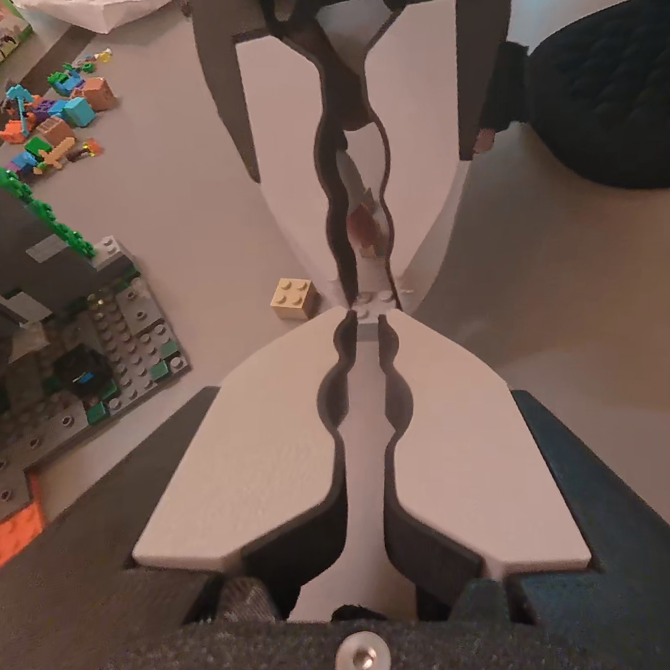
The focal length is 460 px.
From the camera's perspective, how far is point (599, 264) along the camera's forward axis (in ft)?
0.619

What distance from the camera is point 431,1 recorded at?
124 millimetres

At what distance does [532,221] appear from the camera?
8.28 inches

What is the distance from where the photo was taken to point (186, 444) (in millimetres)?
82

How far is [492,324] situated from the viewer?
0.188m

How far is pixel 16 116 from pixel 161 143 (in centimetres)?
15.1

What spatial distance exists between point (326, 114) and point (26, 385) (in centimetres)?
19.6

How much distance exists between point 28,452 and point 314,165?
0.582ft

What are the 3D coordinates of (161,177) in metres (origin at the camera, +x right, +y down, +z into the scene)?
(-0.111, -0.101, 0.309)

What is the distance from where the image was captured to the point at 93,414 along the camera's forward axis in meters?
0.214

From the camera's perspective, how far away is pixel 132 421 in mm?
214

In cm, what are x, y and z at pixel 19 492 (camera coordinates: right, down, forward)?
(-13.1, 6.7, 20.2)

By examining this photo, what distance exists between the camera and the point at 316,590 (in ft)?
0.509

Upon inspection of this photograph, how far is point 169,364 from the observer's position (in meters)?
0.221

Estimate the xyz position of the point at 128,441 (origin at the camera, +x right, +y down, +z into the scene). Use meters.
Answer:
(-0.090, 0.048, 0.209)
